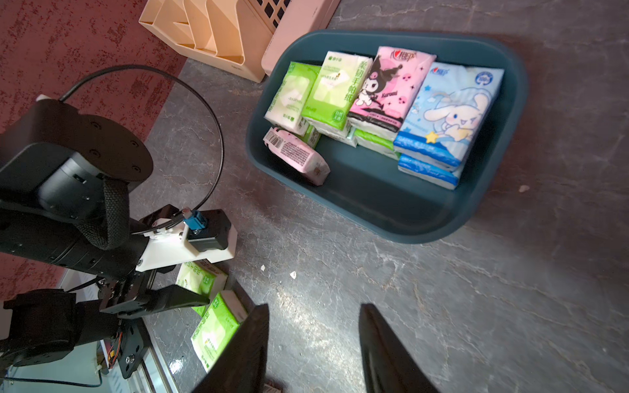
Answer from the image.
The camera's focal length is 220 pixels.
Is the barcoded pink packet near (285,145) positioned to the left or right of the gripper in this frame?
left
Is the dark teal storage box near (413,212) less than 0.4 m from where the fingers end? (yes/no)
yes
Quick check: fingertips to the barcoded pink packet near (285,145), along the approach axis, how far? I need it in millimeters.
around 183 mm
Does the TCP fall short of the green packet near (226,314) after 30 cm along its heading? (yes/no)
no
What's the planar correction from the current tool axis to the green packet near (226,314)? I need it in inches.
4.1 in left, 6.3 in down
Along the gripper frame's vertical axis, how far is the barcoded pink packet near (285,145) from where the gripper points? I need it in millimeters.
21 mm up
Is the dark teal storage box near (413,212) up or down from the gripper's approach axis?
down
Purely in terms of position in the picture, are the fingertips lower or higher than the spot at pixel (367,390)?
higher
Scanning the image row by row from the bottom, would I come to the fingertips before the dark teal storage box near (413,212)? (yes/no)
yes
